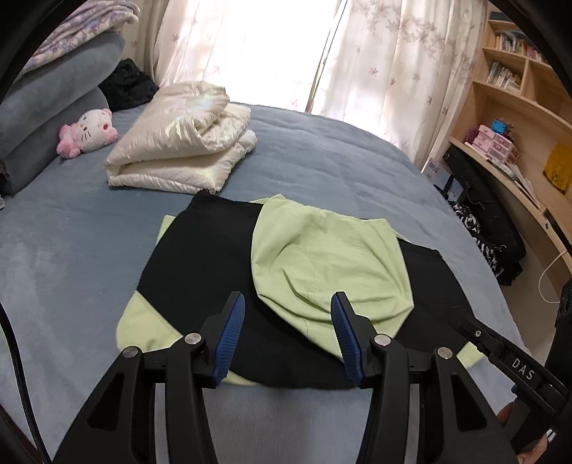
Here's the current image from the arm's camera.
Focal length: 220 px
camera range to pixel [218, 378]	0.065 m.
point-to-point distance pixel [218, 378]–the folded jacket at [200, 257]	0.231 m.
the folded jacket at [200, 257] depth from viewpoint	0.277 m.
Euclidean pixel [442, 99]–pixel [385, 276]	1.321 m.
